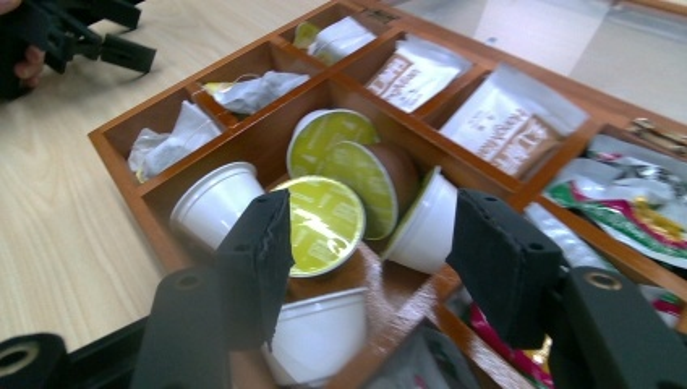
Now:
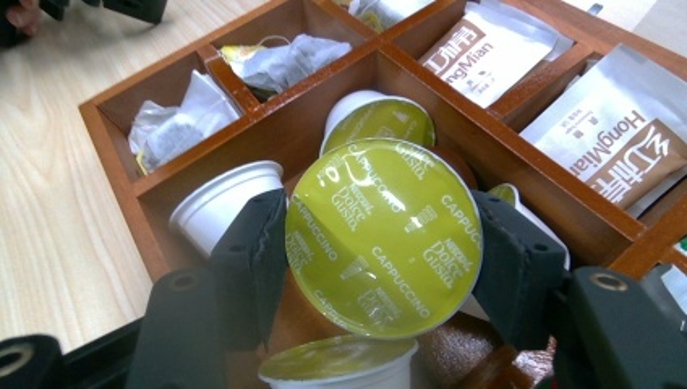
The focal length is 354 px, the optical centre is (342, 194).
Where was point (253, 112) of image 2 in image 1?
[233, 128]
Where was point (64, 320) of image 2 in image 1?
[70, 318]
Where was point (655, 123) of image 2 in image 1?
[534, 117]
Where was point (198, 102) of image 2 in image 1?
[187, 127]
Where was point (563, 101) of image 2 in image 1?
[468, 105]
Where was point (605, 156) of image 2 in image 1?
[501, 142]
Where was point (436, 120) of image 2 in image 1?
[378, 127]
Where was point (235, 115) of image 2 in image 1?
[218, 133]
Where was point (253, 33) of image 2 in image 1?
[231, 72]
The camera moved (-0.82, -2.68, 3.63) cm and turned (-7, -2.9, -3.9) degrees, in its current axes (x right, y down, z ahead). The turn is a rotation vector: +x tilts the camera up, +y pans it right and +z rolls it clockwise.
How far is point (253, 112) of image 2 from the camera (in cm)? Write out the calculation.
In image 1: (233, 128)
Lens distortion: small
With the camera's turn undone = (233, 128) rotated by (7, 2.9, 3.9) degrees = (255, 76)
Shift in y = 76 - 112 = -36 px
Pixels from centre = 76 - 194 = -118 px
Depth = (focal length * move down - pixels from centre * move ahead) / shift = (354 * (-2.68) - (-118) * 3.63) / (-36) = (-948.72 - (-428.34)) / (-36) = -520.38 / (-36) = 14.5 cm
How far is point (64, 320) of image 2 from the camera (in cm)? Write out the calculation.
In image 1: (70, 318)
Lens distortion: small
With the camera's turn undone = (70, 318) rotated by (7, 2.9, 3.9) degrees = (99, 251)
Shift in y = 251 - 320 = -69 px
Pixels from centre = 251 - 194 = 57 px
Depth = (focal length * move down - pixels from centre * move ahead) / shift = (354 * (-2.68) - 57 * 3.63) / (-69) = (-948.72 - 206.91) / (-69) = -1155.63 / (-69) = 16.7 cm
